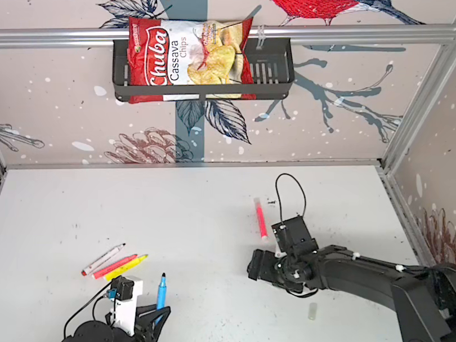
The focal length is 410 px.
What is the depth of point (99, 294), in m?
0.55
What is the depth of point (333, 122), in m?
1.17
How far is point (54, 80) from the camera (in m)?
1.06
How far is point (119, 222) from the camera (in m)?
1.10
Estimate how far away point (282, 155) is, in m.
1.25
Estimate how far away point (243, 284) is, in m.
0.98
